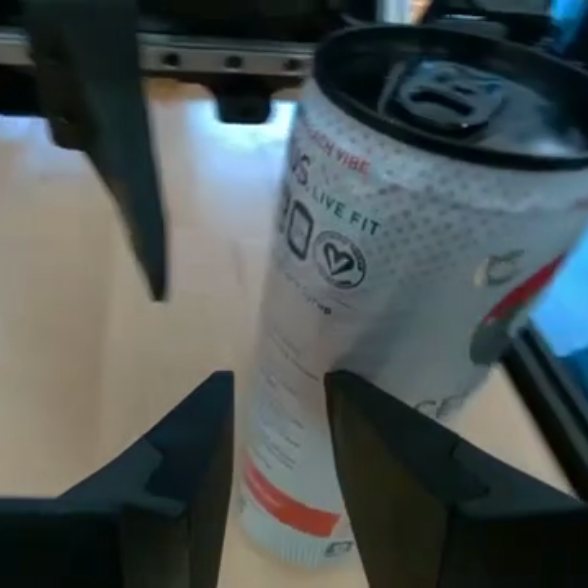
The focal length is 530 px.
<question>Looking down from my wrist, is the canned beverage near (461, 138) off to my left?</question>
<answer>no</answer>
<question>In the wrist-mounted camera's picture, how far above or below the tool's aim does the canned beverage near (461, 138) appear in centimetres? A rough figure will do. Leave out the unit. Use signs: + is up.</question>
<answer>5</answer>
